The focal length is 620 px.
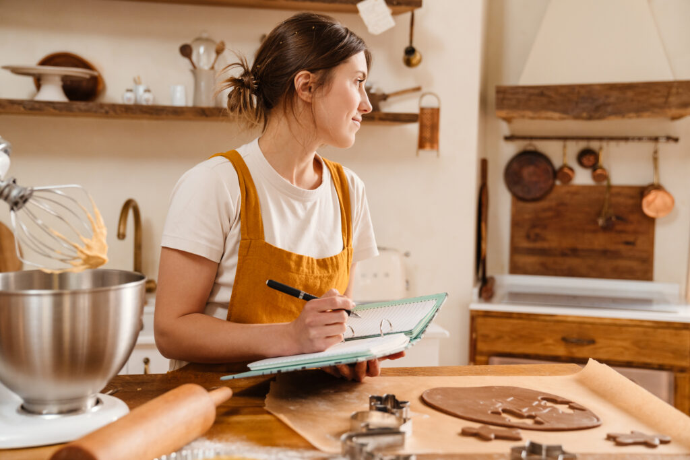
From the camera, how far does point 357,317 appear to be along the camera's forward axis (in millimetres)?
1186

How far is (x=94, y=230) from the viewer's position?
750 mm

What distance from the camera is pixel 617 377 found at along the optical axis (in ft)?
3.34

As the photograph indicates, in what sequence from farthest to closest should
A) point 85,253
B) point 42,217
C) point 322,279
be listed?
1. point 42,217
2. point 322,279
3. point 85,253

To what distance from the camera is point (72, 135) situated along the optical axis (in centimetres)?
258

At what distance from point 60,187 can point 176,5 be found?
2.05 metres

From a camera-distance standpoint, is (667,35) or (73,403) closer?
(73,403)

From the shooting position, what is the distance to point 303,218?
137 cm

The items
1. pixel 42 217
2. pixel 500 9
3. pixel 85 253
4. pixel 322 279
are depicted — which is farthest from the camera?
pixel 500 9

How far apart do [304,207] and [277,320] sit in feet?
0.84

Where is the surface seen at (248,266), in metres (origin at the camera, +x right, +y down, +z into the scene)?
(-0.19, 0.07, 1.24)

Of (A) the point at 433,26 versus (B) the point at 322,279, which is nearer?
(B) the point at 322,279

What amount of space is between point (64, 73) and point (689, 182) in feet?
9.12

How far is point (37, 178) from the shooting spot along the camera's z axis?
2.57 metres

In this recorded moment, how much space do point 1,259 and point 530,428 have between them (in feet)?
7.58

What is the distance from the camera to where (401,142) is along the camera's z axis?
2.73 meters

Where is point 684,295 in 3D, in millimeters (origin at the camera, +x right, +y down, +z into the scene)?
(1606, 309, 2945)

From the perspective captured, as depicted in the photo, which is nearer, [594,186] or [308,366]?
[308,366]

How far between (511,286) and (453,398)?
88.8 inches

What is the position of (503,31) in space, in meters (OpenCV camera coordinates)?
(0.80, -1.00, 3.15)

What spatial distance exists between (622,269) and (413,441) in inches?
101

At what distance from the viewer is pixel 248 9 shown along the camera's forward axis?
2.62 metres

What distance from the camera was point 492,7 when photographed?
315cm
